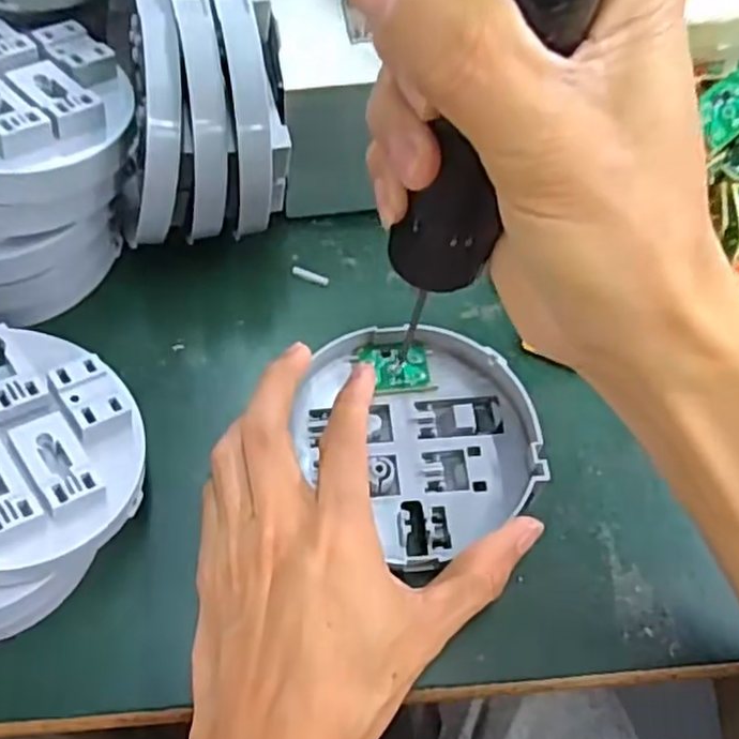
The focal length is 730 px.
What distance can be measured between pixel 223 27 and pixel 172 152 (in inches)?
1.82

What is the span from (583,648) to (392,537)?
0.089 metres

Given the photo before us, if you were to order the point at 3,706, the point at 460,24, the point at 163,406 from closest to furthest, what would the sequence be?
the point at 460,24
the point at 3,706
the point at 163,406

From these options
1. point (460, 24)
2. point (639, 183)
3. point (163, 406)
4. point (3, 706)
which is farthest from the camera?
point (163, 406)

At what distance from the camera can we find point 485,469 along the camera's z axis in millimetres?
301

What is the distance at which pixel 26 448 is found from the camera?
0.815 feet

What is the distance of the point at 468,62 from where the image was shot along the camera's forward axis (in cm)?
16.9

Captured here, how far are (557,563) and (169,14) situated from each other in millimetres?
259

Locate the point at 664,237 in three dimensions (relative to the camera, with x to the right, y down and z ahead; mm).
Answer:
(69, -28, 191)

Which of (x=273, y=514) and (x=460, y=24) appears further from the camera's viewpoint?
(x=273, y=514)

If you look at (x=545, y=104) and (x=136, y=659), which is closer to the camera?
(x=545, y=104)

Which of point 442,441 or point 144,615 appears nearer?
point 144,615

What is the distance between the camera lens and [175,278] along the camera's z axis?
0.353 metres

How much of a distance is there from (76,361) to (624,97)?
0.667 feet

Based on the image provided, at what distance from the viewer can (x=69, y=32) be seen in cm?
31.8

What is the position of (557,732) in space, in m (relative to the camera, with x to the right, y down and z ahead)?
(0.122, 0.241, 0.457)

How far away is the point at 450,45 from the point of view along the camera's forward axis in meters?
0.167

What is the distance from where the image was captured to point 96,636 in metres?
0.263

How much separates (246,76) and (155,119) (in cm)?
3.7

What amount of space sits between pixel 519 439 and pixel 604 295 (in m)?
0.121

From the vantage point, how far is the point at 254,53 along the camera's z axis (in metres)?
0.287

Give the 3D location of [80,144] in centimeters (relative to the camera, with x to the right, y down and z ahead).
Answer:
(-11.5, -8.5, 29.2)

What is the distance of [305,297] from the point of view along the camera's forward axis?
0.356 metres
